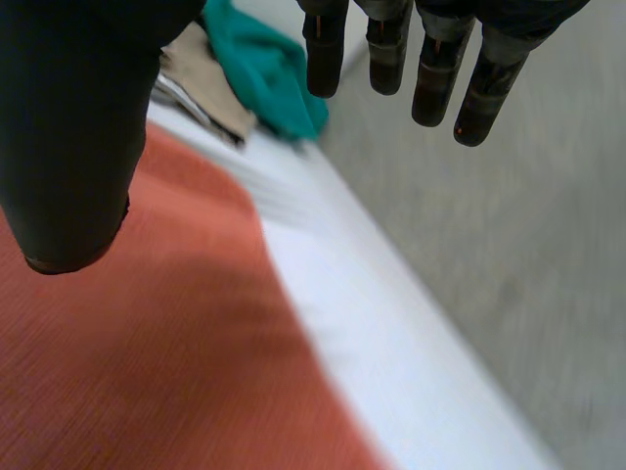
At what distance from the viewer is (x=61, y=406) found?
15.5 centimetres

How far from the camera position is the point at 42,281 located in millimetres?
182

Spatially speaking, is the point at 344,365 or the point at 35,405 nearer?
the point at 35,405

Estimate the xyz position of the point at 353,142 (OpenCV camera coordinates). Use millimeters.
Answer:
(97, -196, 847)

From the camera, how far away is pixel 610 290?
51.2 cm

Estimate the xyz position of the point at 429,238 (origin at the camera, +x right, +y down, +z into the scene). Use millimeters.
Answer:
(214, 12, 686)

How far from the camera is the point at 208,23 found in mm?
551

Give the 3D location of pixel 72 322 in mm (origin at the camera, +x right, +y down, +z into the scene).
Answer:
(-112, 43, 180)

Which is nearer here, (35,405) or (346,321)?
(35,405)

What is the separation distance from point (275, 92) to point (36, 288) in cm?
51.5

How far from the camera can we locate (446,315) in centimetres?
63.5

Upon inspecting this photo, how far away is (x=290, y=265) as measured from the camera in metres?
0.390

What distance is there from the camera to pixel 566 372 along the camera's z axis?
51.9cm

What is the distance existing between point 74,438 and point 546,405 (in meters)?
0.582

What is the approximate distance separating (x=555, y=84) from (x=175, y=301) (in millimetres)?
676

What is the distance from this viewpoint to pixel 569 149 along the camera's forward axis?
0.583 m

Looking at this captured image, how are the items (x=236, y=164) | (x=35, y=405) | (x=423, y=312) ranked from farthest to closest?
(x=423, y=312)
(x=236, y=164)
(x=35, y=405)

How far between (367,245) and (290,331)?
1.200 ft

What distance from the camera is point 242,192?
39.7 cm

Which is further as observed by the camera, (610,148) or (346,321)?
(610,148)

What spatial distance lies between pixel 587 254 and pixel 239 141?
1.663 feet

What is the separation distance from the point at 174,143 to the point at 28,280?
21.3cm

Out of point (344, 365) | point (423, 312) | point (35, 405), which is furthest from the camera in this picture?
point (423, 312)
